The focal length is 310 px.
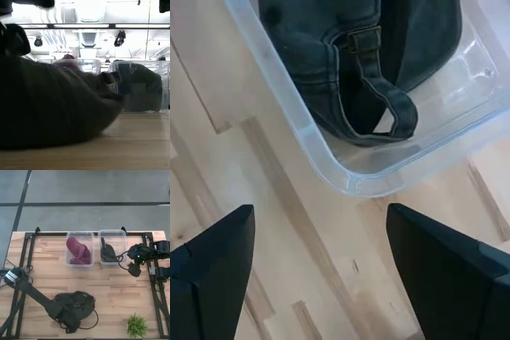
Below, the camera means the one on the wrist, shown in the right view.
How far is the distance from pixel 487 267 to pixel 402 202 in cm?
26.3

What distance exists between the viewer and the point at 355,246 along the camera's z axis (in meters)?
0.316

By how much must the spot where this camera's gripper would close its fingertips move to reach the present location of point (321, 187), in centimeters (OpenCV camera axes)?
(-1.5, -0.1, 20.3)

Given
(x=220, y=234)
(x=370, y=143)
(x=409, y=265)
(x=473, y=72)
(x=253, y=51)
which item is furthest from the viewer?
(x=473, y=72)

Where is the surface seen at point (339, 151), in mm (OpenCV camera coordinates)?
(-2, -19, 312)

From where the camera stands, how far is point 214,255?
0.067 metres

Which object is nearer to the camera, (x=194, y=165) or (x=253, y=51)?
(x=253, y=51)

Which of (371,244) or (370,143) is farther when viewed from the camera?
(371,244)

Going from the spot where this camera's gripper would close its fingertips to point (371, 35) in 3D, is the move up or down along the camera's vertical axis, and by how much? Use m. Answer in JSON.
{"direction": "up", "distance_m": 0.108}

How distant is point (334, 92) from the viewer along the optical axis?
18.7 centimetres

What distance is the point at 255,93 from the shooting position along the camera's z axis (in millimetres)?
307

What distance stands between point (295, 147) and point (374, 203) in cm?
9.9

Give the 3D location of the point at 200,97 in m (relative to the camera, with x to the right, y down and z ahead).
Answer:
(-0.143, -0.075, 0.298)

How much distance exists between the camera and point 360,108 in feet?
0.786

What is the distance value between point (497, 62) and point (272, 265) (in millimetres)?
319

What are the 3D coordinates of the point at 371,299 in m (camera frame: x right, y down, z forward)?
(0.031, 0.131, 0.317)

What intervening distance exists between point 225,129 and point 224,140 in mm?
12

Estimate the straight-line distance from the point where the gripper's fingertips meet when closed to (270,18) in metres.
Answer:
0.125

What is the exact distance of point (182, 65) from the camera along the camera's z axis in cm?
29.7

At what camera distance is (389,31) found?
11.83 inches

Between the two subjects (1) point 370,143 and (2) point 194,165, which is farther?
(2) point 194,165

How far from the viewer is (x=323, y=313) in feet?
1.009

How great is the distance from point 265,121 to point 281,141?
0.086 ft

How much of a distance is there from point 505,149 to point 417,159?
0.709ft

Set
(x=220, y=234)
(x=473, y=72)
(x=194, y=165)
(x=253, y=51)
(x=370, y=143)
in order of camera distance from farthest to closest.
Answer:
(x=473, y=72)
(x=194, y=165)
(x=370, y=143)
(x=253, y=51)
(x=220, y=234)

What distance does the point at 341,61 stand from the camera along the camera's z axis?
217mm

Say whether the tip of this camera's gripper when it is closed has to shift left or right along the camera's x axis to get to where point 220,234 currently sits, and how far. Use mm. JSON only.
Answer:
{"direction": "left", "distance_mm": 27}
